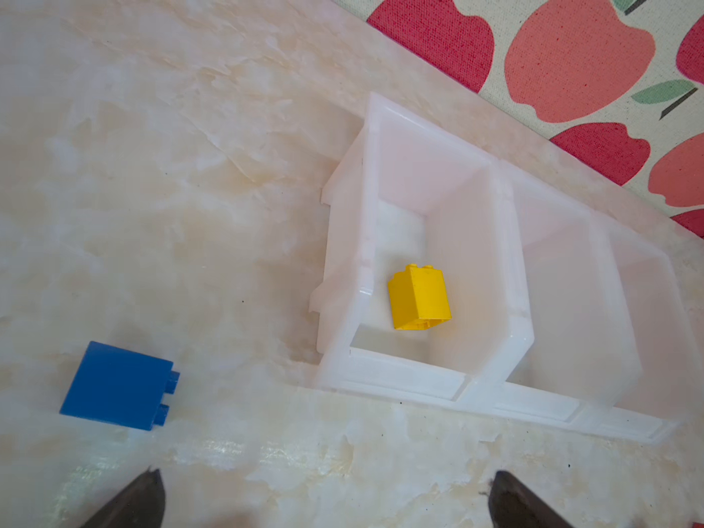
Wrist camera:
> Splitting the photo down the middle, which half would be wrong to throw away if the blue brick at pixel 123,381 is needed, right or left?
left
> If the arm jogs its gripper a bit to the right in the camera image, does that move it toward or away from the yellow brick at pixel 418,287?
toward
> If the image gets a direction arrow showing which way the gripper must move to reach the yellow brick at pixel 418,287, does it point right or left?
right
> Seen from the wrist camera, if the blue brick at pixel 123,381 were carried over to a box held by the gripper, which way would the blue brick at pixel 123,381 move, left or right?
right
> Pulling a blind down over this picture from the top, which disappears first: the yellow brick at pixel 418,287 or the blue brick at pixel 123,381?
the yellow brick
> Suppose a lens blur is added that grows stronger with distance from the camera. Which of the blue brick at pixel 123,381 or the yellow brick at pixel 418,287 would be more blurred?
the yellow brick
